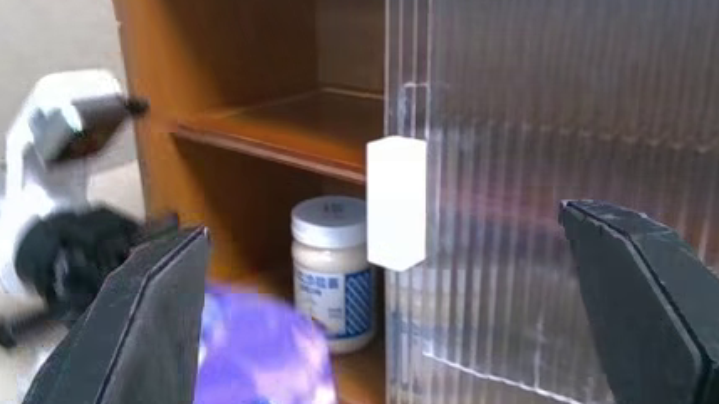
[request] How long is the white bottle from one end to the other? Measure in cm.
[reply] ~9.8 centimeters
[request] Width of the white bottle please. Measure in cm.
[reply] ~4.6 centimeters
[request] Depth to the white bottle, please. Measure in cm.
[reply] ~38.5 centimeters
